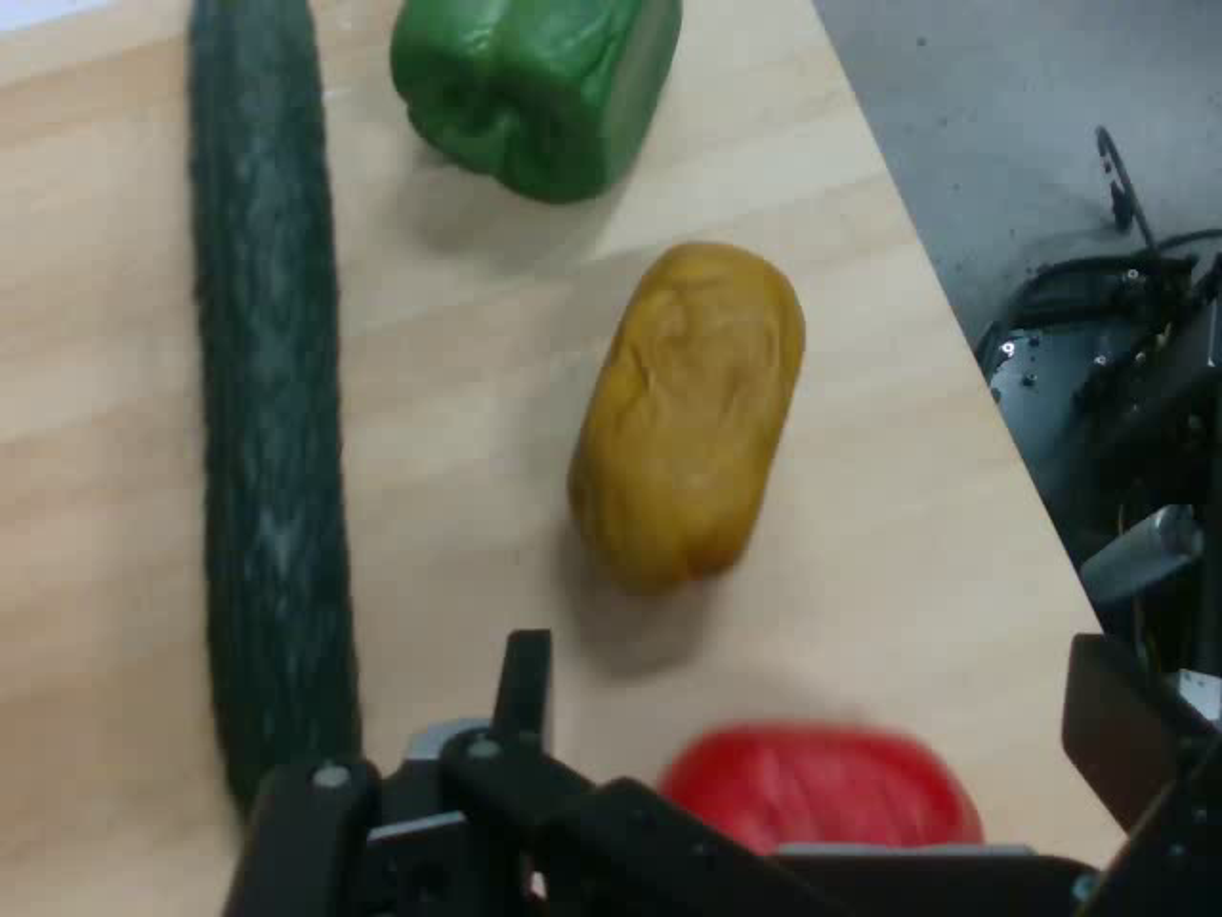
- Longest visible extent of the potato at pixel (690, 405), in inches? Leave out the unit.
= 3.6
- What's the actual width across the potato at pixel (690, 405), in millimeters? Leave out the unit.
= 45
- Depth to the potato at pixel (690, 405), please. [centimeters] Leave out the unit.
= 27.5
